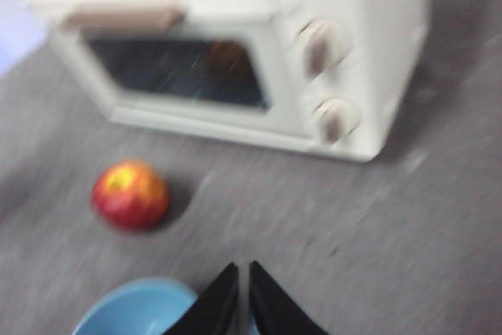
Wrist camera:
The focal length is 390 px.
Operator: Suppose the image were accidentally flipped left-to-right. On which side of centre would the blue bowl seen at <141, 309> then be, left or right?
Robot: Right.
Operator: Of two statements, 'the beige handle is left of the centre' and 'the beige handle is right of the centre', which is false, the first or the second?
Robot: The second.
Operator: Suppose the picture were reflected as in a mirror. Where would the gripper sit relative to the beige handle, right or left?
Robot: Left.
